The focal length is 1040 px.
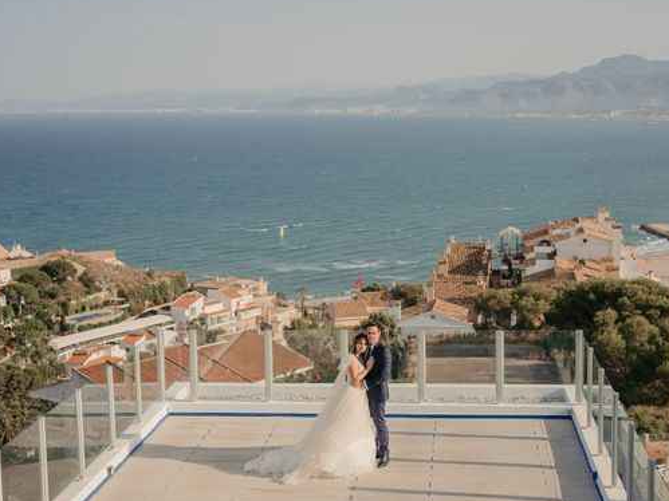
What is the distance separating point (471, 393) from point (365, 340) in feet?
7.00

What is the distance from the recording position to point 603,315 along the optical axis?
19504 mm

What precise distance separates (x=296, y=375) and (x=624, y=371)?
8627 millimetres

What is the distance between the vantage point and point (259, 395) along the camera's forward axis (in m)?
10.0

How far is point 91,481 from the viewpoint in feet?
25.1

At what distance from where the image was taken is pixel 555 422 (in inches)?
356

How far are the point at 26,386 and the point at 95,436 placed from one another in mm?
20439

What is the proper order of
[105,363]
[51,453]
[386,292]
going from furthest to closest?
[386,292]
[105,363]
[51,453]

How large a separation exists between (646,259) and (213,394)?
6298cm

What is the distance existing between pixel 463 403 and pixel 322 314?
36246mm

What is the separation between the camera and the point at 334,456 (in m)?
7.74

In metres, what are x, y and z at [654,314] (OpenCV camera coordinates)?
(6.16, 1.22, 19.78)

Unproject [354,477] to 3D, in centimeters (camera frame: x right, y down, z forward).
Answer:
(15, 171, 776)

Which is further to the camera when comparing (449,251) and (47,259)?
(47,259)

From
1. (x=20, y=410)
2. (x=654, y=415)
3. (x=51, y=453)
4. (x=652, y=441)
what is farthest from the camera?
(x=20, y=410)

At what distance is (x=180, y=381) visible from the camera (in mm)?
10182

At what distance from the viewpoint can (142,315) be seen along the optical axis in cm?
5280

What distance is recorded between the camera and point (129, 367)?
9.32 metres

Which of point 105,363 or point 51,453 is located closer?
point 51,453

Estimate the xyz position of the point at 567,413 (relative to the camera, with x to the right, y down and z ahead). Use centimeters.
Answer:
(207, 145, 915)

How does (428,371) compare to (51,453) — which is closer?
(51,453)

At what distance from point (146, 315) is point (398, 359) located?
4401 centimetres

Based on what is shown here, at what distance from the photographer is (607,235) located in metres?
49.1
